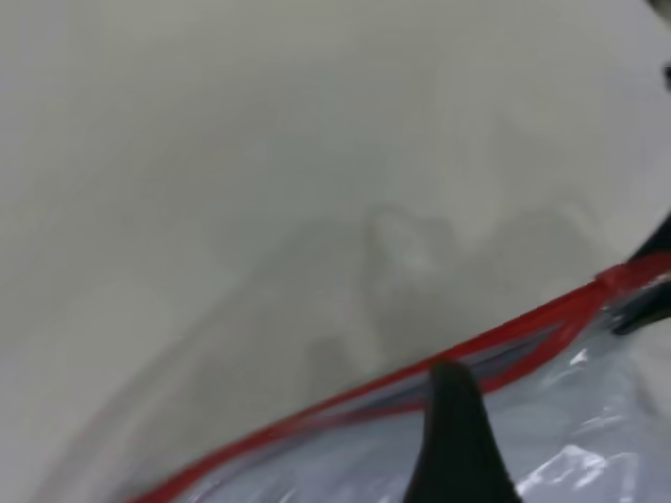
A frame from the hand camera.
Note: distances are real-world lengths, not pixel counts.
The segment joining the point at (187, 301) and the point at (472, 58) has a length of 31.8 cm.
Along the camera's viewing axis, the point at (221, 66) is 40.2 cm out.
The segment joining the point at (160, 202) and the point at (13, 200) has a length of 6.9 cm.
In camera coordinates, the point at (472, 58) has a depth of 51.2 cm.
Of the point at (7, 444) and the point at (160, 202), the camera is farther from the point at (160, 202).
